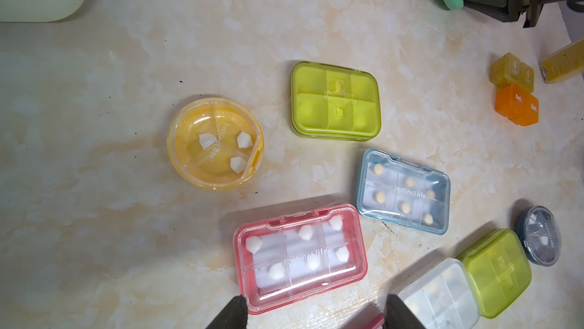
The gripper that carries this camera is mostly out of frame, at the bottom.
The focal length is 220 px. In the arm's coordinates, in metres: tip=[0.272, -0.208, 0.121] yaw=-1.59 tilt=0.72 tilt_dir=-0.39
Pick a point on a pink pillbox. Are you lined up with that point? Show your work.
Pink pillbox: pixel (299, 257)
Spot straight below the gripper: (278, 275)
Offset right in the picture ≈ 0.018 m
Offset up in the picture ≈ 0.012 m
Picture right, in the arm's axes = (cos(yaw), sin(yaw)) = (cos(-1.59), sin(-1.59)) = (-0.019, -1.000)
Picture up, in the arm's axes = (-sin(yaw), cos(yaw)) = (1.000, -0.019)
Move = offset right * picture right + offset up * picture up = 0.018 * (-0.019, -1.000) + 0.012 * (1.000, -0.019) = (0.012, -0.018) m
Goal = tip + move = (0.272, -0.208) + (0.012, -0.018) = (0.284, -0.226) m
Length of the move = sqrt(0.012^2 + (-0.018)^2) = 0.022 m
Lined up (within 0.02 m)? 0.022 >= 0.02, so no
